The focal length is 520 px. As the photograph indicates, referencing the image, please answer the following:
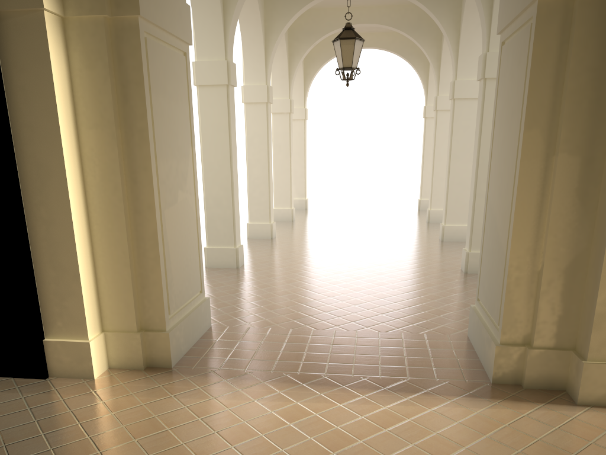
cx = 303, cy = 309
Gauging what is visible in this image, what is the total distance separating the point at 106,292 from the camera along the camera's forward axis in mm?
5667

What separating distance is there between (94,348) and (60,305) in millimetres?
563

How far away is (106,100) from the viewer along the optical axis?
5064 millimetres

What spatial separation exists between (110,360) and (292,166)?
13.3 meters

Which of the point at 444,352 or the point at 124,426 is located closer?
the point at 124,426

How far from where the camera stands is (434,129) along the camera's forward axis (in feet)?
55.0

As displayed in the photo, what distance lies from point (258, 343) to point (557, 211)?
145 inches

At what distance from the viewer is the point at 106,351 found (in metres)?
5.84

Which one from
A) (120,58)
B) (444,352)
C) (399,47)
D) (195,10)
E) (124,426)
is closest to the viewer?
(124,426)

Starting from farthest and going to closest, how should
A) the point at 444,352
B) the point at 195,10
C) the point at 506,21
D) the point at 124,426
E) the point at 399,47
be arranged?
1. the point at 399,47
2. the point at 195,10
3. the point at 444,352
4. the point at 506,21
5. the point at 124,426

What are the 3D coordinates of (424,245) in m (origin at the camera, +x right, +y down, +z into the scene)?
(3.13, -1.67, 13.36)

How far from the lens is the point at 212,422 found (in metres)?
4.71

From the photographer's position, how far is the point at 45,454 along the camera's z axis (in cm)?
422

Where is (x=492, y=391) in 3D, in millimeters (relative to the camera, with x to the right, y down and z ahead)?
(1921, 822, 5265)

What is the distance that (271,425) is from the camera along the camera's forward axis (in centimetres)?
464

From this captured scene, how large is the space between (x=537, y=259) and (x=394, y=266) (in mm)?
5896

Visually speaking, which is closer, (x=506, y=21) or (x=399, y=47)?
(x=506, y=21)

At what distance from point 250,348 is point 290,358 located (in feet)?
2.01

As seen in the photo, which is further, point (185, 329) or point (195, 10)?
point (195, 10)

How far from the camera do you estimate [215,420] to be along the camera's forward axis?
474cm

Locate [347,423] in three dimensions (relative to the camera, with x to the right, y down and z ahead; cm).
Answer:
(40, 102, 466)

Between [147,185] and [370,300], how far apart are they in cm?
429

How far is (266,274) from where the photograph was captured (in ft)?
33.9
